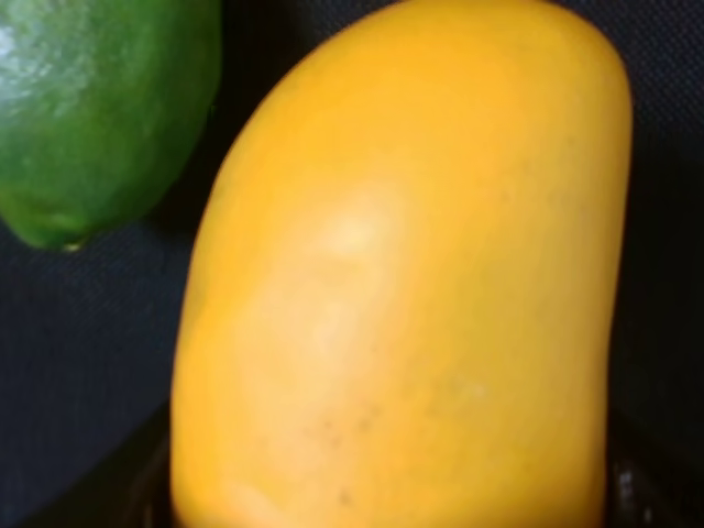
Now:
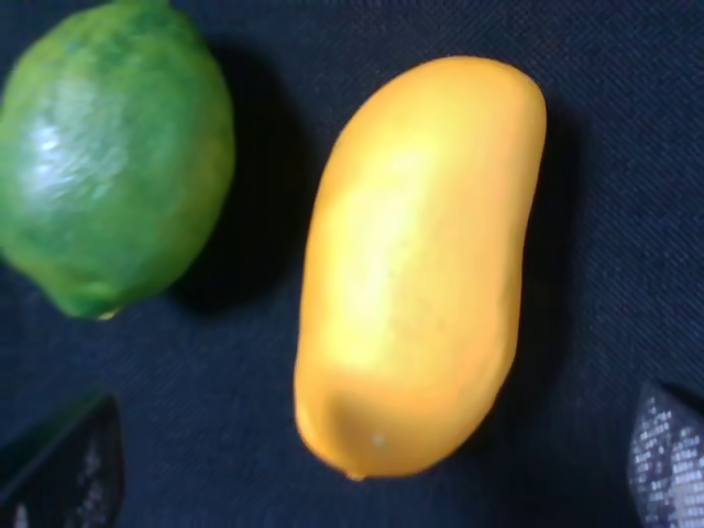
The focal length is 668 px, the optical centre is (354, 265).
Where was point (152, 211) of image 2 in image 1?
[125, 134]
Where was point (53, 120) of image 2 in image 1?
[7, 19]
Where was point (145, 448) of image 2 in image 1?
[117, 374]
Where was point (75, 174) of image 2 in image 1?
[33, 88]
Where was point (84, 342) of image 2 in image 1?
[46, 262]
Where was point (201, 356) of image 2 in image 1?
[178, 284]
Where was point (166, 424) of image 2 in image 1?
[140, 351]
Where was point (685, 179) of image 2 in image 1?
out of view
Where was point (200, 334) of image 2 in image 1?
[177, 260]
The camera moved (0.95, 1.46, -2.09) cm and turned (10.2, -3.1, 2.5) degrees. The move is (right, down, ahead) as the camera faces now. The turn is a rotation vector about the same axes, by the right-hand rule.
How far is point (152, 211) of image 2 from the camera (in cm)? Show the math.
In image 1: (125, 134)
Lens distortion: small
With the camera's turn undone = (125, 134) rotated by (-10.2, 3.1, -2.5) degrees = (166, 265)
Disparity in y = 265 − 211 = 54 px
Pixels from centre = 265 − 265 = 0 px
Depth = (focal length × move down − pixels from centre × move ahead) ÷ disparity = (668 × 1.46 − 0 × (-2.09)) ÷ 54 = (975.28 − 0) ÷ 54 = 975.28 ÷ 54 = 18.1 cm
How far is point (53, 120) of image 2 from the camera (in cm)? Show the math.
In image 1: (7, 19)
Lens distortion: small
With the camera's turn undone = (7, 19) rotated by (-10.2, 3.1, -2.5) degrees = (59, 165)
Disparity in y = 165 − 120 = 45 px
Pixels from centre = 165 − 265 = -100 px
Depth = (focal length × move down − pixels from centre × move ahead) ÷ disparity = (668 × 1.46 − (-100) × (-2.09)) ÷ 45 = (975.28 − 209) ÷ 45 = 766.28 ÷ 45 = 17.0 cm
